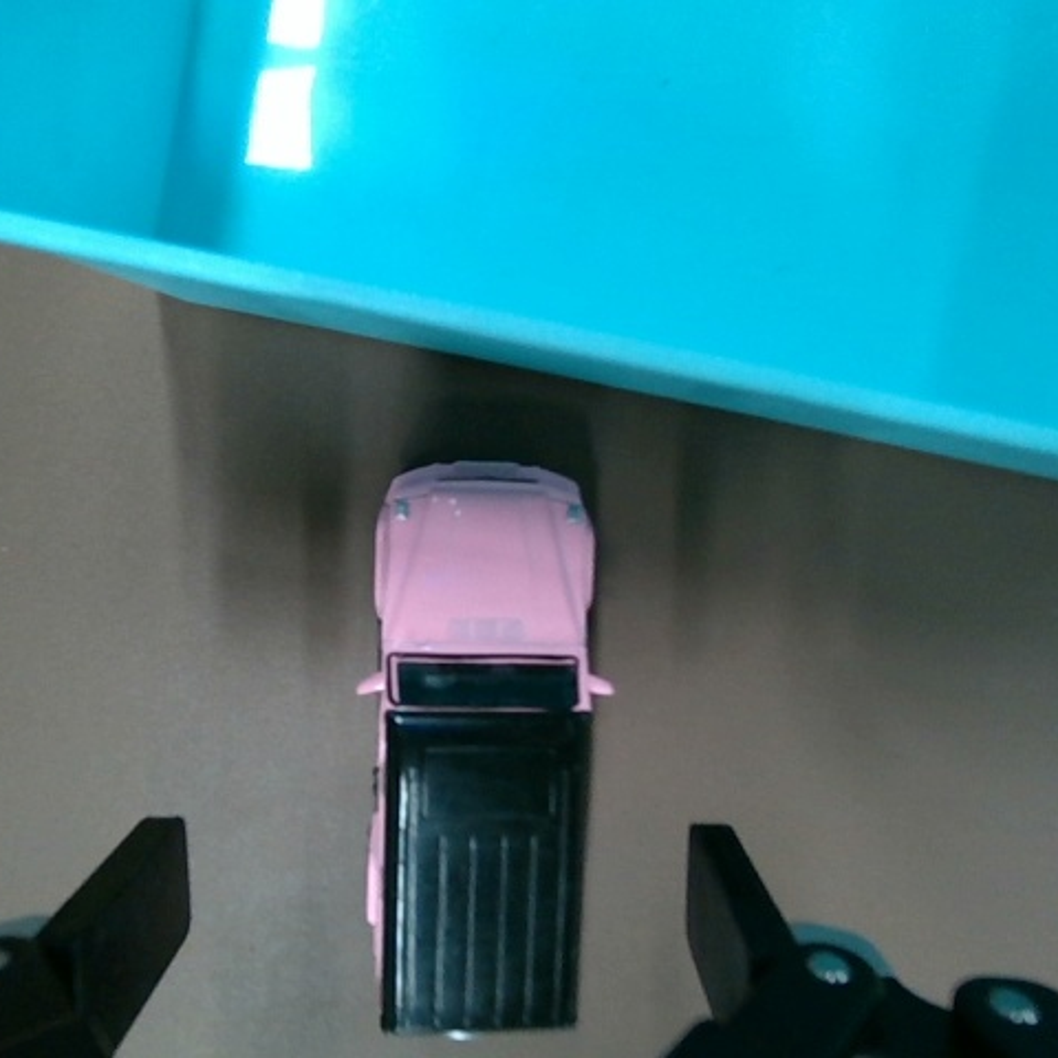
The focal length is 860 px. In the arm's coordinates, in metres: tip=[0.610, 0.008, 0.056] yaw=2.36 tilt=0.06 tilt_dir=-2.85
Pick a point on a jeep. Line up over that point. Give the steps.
Jeep: pixel (479, 818)
Spot straight below the gripper: (446, 820)
Offset right in the image ≈ 0.006 m
Offset up in the image ≈ 0.001 m
Image right, in the arm's axes = (cos(yaw), sin(yaw)) = (cos(2.36), sin(2.36)) = (-0.710, 0.704)
Image up, in the arm's axes = (-sin(yaw), cos(yaw)) = (-0.704, -0.710)
Move = offset right × image right + offset up × image up = 0.006 × (-0.710, 0.704) + 0.001 × (-0.704, -0.710) = (-0.005, 0.004) m
New position = tip + move = (0.610, 0.008) + (-0.005, 0.004) = (0.605, 0.012) m
Distance to move = √((-0.005)² + 0.004²) = 0.006 m
Lined up before the move (within 0.02 m)? 0.006 < 0.02, so yes
